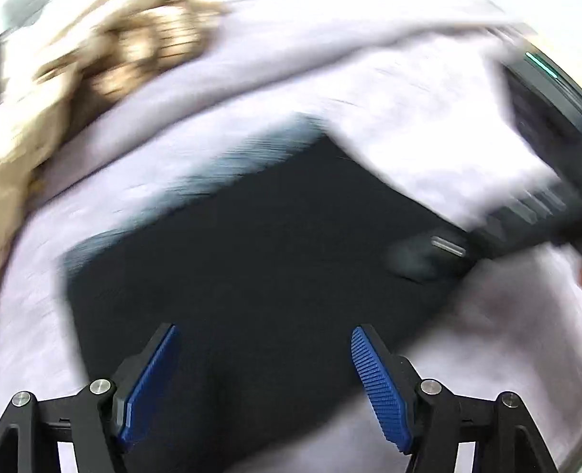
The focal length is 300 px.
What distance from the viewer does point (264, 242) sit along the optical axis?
0.238 metres

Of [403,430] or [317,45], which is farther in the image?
[317,45]

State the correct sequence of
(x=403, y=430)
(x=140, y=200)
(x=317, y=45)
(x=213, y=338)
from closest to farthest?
(x=403, y=430) → (x=213, y=338) → (x=140, y=200) → (x=317, y=45)

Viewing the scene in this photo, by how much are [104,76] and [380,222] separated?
1.482 feet

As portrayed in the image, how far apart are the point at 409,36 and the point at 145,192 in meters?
0.508

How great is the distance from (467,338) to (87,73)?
1.903 ft

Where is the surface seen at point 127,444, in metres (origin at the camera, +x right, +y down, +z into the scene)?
(-0.043, 0.057, 0.056)

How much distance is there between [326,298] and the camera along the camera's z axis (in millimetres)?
211

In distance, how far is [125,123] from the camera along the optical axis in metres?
0.363

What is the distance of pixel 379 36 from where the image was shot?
0.413 metres

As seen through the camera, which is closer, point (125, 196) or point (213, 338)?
point (213, 338)

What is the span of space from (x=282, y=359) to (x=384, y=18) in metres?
0.583

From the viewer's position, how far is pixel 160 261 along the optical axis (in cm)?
23.5

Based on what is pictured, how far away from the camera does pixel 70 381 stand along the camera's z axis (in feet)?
0.652

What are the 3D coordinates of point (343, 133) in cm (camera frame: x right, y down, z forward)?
(5.8, -11.1, 30.3)

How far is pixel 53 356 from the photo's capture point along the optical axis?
210mm

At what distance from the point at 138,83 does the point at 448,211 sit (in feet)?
1.515

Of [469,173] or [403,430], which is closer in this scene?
[403,430]

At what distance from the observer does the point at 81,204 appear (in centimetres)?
29.9

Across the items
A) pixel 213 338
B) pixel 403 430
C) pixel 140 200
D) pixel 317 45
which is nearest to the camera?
pixel 403 430

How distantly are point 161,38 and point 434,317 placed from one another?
0.520 metres

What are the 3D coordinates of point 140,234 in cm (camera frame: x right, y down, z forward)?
(-14.1, -0.3, 25.2)

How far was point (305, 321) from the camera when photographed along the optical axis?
0.667 ft
